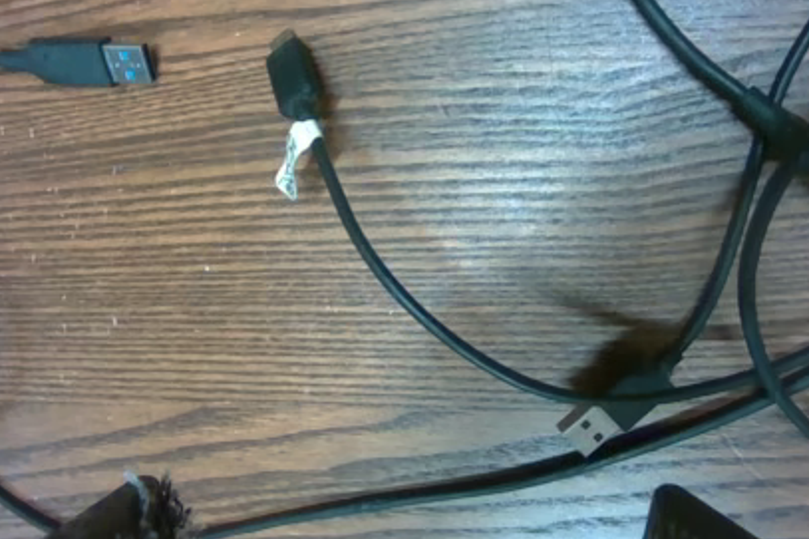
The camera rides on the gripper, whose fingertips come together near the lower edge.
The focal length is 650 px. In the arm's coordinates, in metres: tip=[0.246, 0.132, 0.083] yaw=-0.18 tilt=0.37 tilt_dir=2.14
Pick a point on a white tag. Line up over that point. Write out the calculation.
White tag: at (303, 132)
Spot straight below the gripper: (495, 369)
Gap right in the picture ≈ -0.053 m
Gap up in the picture ≈ 0.061 m
Picture right, in the arm's axes = (cos(yaw), sin(yaw)) = (cos(-0.18), sin(-0.18)) = (0.984, -0.179)
Picture up, in the arm's axes = (-sin(yaw), cos(yaw)) = (0.179, 0.984)
Move = gap right × picture right + gap up × picture up = -0.053 × (0.984, -0.179) + 0.061 × (0.179, 0.984) = (-0.041, 0.070) m
Goal = tip + move = (0.246, 0.132) + (-0.041, 0.070) = (0.205, 0.202) m
Distance to move = √((-0.041)² + 0.070²) = 0.081 m
Lined up before moving (within 0.02 m)? 0.081 ≥ 0.02, so no
